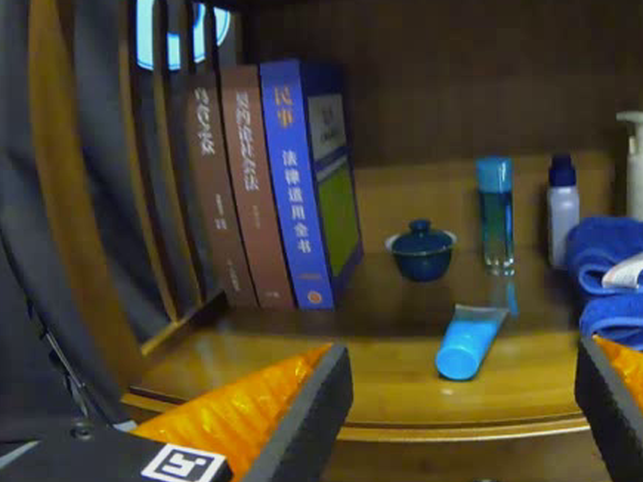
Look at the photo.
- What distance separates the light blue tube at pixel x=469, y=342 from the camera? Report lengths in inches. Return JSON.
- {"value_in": 13}
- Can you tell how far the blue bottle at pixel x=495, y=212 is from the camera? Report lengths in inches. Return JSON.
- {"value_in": 18}
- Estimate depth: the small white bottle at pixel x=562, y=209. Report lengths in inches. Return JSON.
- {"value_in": 17}
